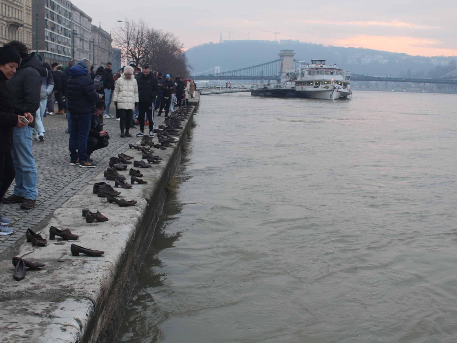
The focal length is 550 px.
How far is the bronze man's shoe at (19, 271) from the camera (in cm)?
317.8
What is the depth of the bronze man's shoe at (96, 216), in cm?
436.3
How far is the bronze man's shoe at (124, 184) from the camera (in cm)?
569.5
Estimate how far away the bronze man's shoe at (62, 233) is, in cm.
388.7
